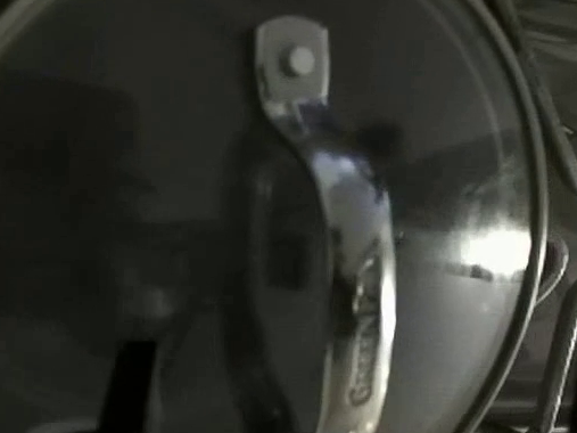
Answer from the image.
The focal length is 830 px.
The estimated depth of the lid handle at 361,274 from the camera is 6.7 inches.
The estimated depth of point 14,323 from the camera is 6.9 inches.
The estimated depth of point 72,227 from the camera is 7.0 inches.
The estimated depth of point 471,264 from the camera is 9.2 inches.
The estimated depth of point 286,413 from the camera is 7.7 inches.
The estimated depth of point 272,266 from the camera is 7.4 inches.
